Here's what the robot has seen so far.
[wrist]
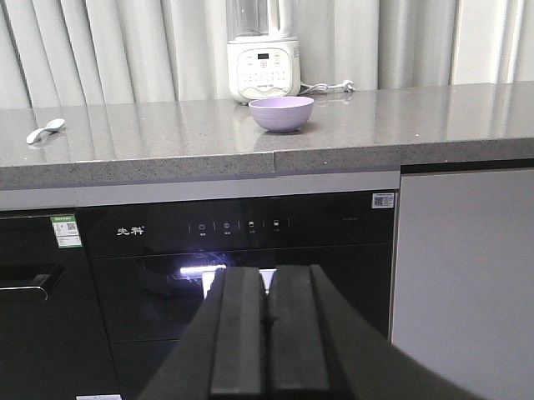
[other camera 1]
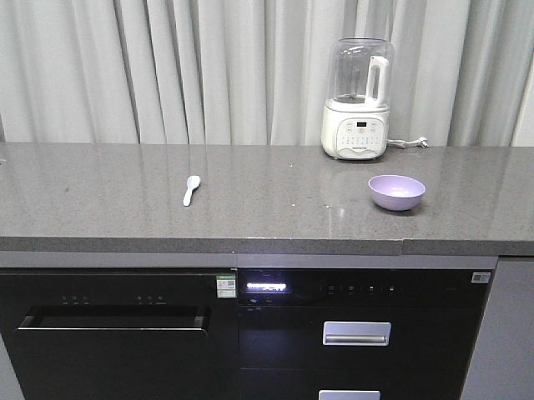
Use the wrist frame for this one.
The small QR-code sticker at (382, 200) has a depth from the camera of 76.8 centimetres.
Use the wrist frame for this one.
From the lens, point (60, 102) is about 134.0 centimetres away.
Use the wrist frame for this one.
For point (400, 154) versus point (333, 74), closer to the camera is point (400, 154).
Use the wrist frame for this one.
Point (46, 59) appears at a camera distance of 129.6 centimetres.
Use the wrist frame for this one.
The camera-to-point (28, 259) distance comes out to 80.4 centimetres.
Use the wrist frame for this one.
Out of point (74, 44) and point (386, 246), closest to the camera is point (386, 246).
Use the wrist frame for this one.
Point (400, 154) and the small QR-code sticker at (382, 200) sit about 9.7 centimetres from each other.
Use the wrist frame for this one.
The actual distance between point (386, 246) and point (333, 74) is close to 69.7 centimetres.
